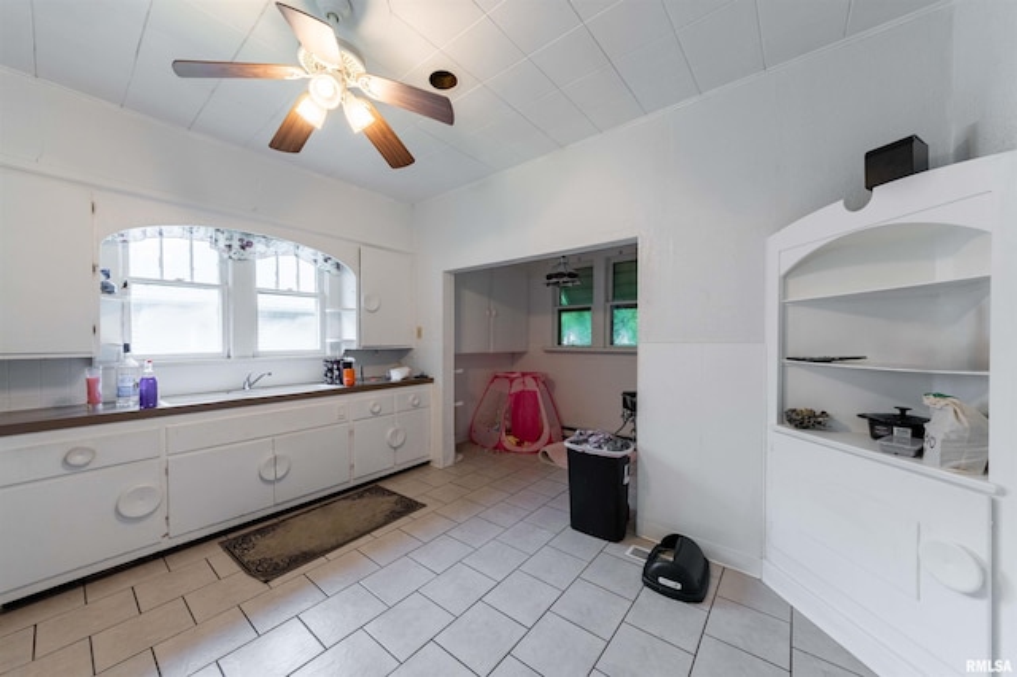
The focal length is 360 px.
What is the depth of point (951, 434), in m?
1.27
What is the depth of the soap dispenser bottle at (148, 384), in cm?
219.7
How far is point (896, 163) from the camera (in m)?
1.42
